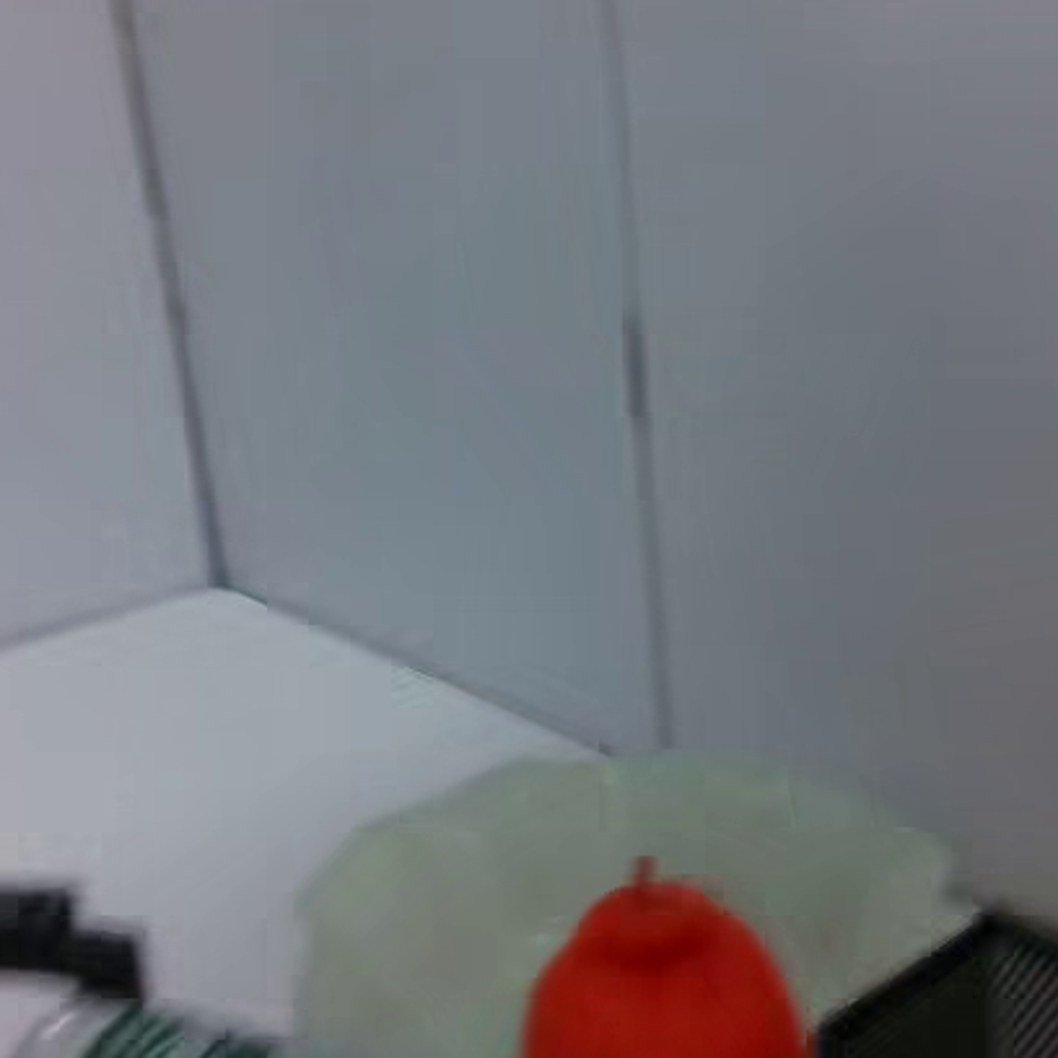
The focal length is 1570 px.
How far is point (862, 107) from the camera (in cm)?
52.4
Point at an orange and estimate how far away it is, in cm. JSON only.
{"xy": [665, 989], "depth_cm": 46.0}
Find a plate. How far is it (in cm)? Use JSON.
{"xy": [444, 885], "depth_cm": 56.0}
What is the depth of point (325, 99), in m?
0.75
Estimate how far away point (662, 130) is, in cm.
59.4
